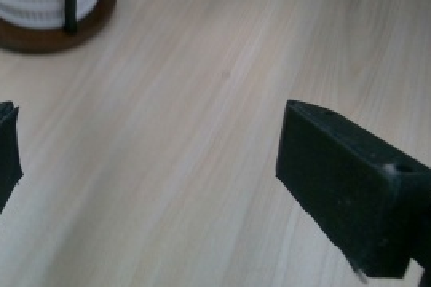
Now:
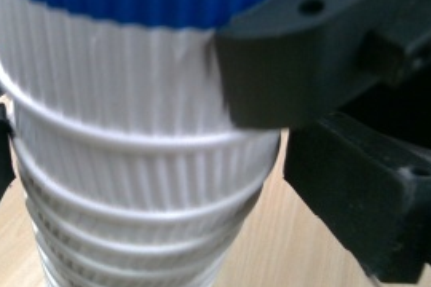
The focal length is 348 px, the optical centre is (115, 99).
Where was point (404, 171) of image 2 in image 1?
on the gripper
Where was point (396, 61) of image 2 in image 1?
on the gripper
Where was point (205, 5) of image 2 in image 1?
moved
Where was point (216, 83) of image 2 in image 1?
out of view
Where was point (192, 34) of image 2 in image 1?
out of view
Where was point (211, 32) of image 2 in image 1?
out of view
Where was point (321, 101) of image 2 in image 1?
on the gripper
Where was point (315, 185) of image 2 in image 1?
on the gripper
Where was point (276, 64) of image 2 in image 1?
out of view
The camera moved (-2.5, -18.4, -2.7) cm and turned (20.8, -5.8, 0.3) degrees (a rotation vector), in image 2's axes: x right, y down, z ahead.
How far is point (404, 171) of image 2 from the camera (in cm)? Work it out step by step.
In image 1: it moves with the camera, so can't triangulate
Depth by eye: about 6.3 cm
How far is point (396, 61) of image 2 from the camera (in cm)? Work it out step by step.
In image 1: it moves with the camera, so can't triangulate
Depth by eye: about 5.0 cm
